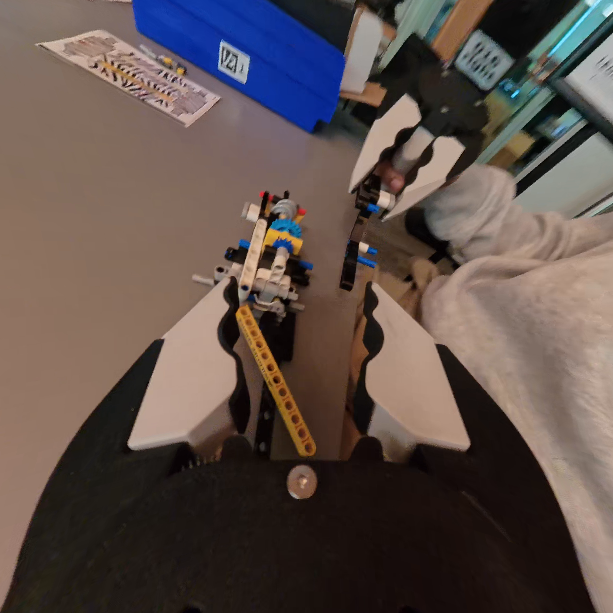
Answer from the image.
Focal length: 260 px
**Please tell me the depth of the point at (107, 147) as seen from the camera. Give it in inches. Answer in JSON.**
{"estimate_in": 8.7}

**From where this photo was taken, how far away is the point at (392, 370) (inches)? Answer in JSON.**
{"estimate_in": 3.1}

**From where this photo was taken, how far away is the point at (428, 161) (inches)? Answer in JSON.**
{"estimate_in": 8.4}

